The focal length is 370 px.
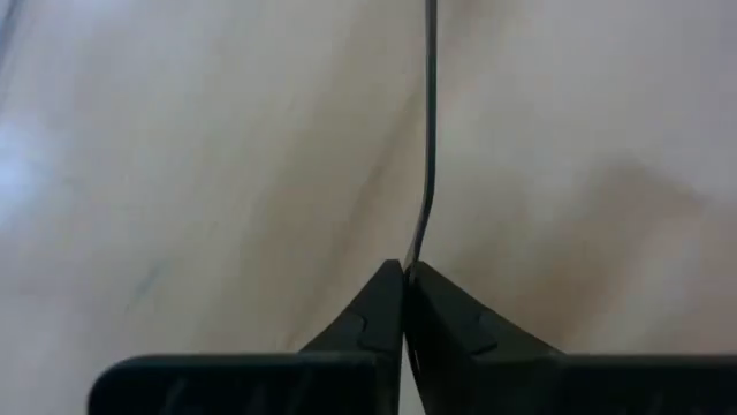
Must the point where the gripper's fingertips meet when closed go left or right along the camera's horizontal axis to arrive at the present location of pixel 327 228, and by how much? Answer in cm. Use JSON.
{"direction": "left", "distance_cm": 2.5}

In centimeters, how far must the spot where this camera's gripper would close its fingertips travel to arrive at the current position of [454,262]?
1.9

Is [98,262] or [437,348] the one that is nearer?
[437,348]

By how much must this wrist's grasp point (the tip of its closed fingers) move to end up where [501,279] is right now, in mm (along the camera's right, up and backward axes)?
(31, -3, -9)

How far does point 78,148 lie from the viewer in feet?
0.42

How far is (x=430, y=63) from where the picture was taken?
0.384 ft

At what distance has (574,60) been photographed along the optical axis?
11.3cm

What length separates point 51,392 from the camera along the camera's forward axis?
0.13 m

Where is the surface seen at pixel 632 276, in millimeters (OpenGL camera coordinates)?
(81, -20, -115)

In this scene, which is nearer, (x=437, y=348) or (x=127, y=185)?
(x=437, y=348)

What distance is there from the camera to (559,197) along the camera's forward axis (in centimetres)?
11.6

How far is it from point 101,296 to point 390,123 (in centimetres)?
11.7

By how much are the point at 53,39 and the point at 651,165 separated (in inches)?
7.90

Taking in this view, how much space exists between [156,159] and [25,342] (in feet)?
0.27

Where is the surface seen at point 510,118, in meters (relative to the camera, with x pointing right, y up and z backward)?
(0.043, 0.029, -0.116)

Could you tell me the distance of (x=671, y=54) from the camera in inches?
4.37

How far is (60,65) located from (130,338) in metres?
0.10

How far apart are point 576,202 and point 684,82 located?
0.05 m

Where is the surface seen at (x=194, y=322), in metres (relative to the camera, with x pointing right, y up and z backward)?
(-0.061, -0.038, -0.128)

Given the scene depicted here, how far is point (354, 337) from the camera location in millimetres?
62

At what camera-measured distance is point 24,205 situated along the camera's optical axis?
0.430 ft

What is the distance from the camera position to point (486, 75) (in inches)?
4.56

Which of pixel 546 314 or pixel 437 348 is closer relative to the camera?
pixel 437 348

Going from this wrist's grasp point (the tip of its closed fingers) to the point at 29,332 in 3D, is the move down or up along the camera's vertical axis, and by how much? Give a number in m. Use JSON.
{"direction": "down", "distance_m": 0.025}

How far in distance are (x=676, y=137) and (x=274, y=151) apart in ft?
0.41
